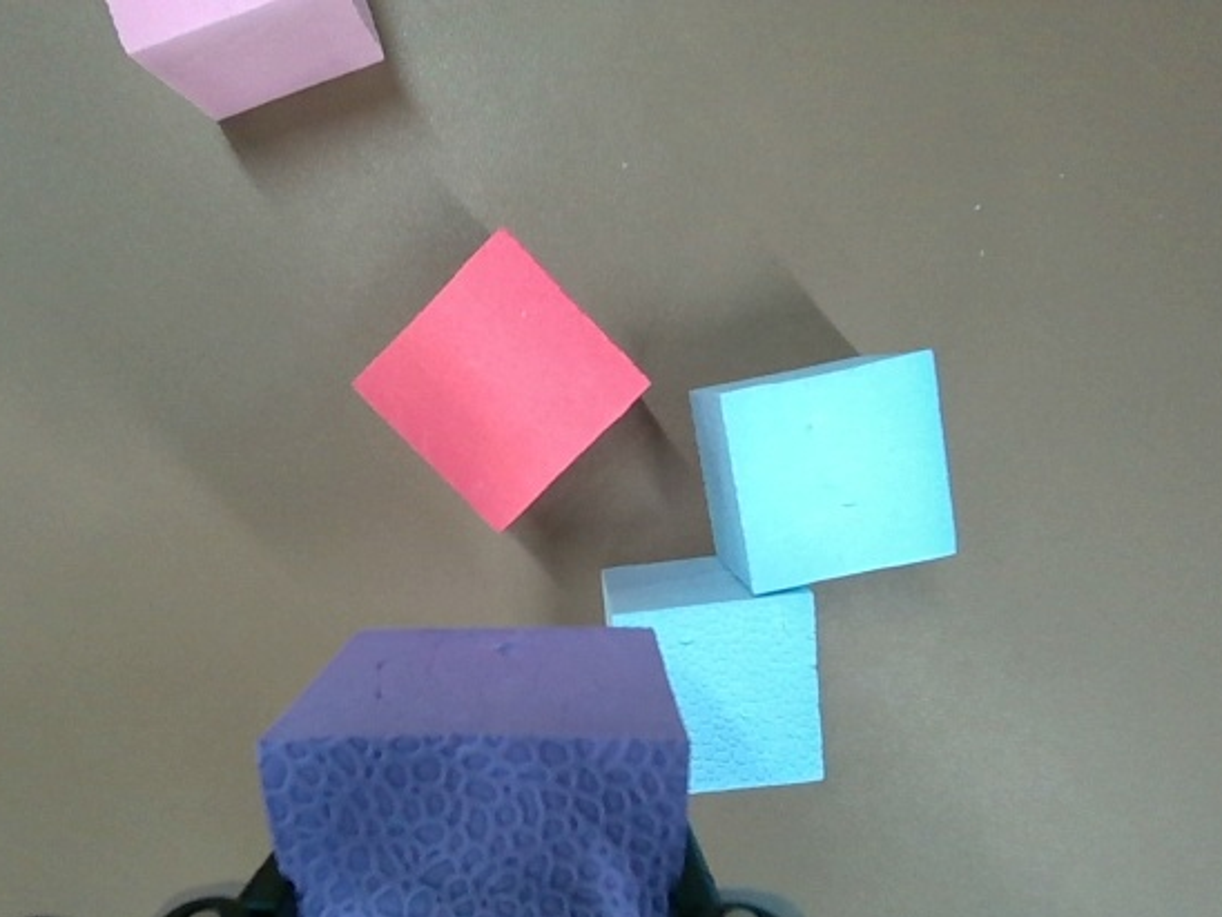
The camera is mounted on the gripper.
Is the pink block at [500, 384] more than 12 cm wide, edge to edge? no
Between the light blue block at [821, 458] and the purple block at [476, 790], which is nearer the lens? the purple block
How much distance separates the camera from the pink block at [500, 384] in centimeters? ~24.4 cm
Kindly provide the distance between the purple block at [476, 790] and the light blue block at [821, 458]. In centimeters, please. ~16.2 cm
